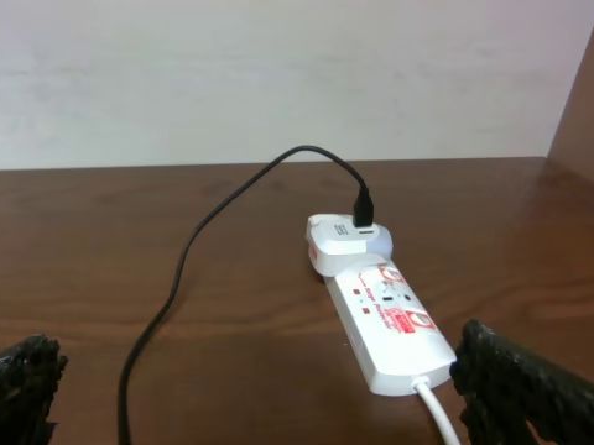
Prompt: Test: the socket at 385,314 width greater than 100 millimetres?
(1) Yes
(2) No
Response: 2

